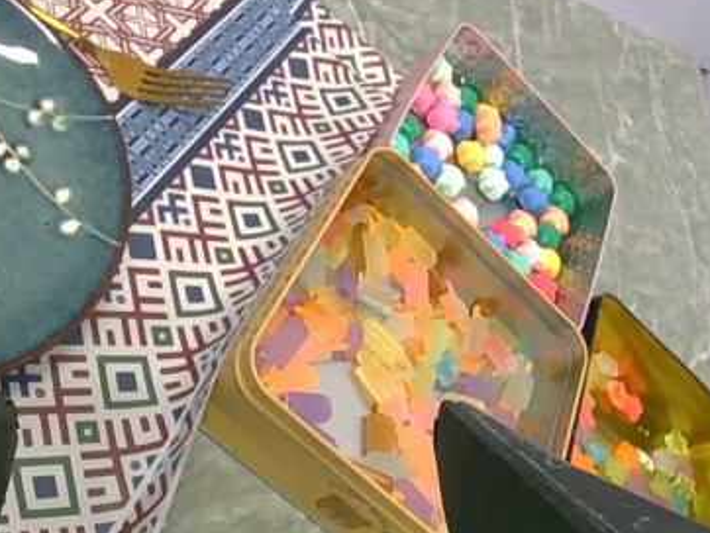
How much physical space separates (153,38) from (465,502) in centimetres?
37.4

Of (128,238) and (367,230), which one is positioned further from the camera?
(367,230)

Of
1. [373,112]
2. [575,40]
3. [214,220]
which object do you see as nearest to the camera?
[214,220]

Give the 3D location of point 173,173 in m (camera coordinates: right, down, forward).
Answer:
(-0.096, -0.049, 0.403)

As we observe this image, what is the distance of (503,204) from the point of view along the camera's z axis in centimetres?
57.4

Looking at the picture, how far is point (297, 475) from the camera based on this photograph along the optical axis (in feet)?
1.143

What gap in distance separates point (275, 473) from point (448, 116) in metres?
0.301

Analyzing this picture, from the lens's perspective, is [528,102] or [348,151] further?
[528,102]

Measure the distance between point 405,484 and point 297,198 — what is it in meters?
0.167

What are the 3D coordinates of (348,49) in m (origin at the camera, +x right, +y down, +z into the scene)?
(-0.006, -0.146, 0.536)

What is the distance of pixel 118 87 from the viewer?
1.317 ft

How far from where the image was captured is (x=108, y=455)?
1.033ft

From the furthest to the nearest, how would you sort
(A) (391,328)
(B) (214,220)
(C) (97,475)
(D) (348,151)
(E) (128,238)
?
(D) (348,151)
(A) (391,328)
(B) (214,220)
(E) (128,238)
(C) (97,475)

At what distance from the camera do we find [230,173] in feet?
1.407

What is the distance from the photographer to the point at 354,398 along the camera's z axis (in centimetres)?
40.5

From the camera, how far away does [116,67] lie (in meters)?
0.406

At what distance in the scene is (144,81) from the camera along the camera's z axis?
413 millimetres

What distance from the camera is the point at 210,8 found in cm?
47.3

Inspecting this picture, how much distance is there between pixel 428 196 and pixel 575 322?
0.131 meters

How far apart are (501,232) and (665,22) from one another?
1.622 feet

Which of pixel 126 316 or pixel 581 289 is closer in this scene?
pixel 126 316

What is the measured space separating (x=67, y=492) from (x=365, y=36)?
1.293ft

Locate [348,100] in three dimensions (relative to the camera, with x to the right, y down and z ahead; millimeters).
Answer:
(-6, -106, 507)
